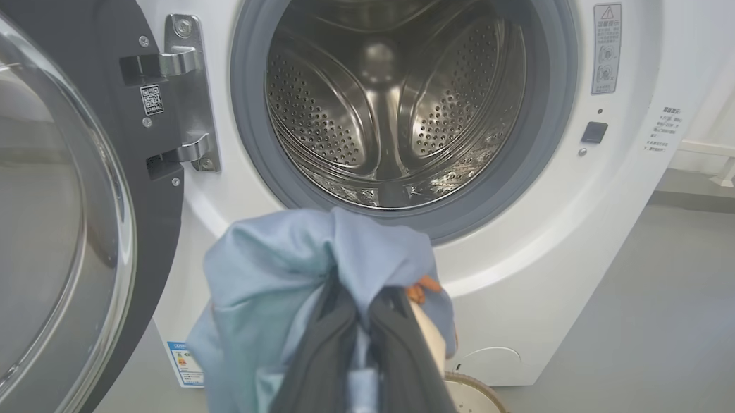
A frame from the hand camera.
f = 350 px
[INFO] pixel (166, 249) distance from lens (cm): 29.3
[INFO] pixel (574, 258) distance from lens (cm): 41.6
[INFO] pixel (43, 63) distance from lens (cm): 17.6
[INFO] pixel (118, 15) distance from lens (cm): 21.2
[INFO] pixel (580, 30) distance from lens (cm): 29.5
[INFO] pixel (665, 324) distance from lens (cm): 75.3
